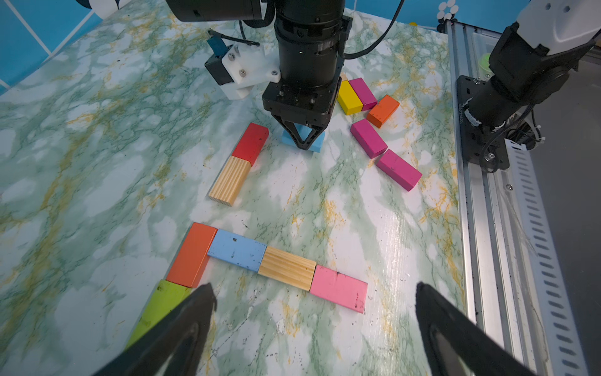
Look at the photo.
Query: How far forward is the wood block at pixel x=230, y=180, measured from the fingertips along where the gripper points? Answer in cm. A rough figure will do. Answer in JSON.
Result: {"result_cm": 18}
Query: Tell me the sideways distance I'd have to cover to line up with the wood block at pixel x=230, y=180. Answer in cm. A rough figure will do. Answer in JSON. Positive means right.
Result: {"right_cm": -10}
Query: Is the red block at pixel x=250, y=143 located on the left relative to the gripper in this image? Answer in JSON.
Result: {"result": true}
